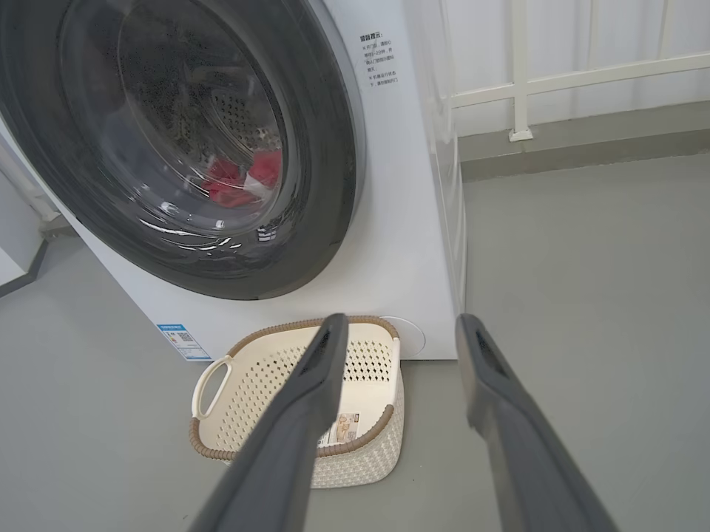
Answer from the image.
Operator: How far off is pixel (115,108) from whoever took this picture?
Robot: 515 mm, roughly.
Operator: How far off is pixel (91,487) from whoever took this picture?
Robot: 632 mm, roughly.
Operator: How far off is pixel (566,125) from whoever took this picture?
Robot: 1089 mm, roughly.
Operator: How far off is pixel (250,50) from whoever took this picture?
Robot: 335 mm, roughly.
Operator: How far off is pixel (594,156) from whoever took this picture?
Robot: 962 mm, roughly.
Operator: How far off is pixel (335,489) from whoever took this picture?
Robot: 494 mm, roughly.
